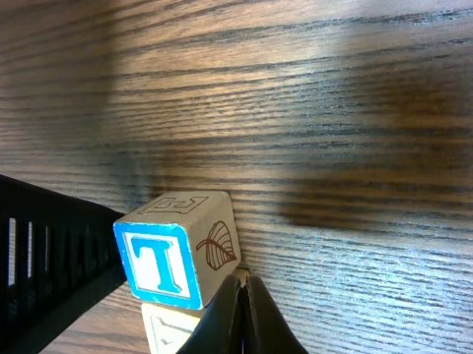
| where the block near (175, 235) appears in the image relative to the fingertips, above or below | above |
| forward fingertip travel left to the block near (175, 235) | 0.008 m |
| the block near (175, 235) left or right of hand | left |
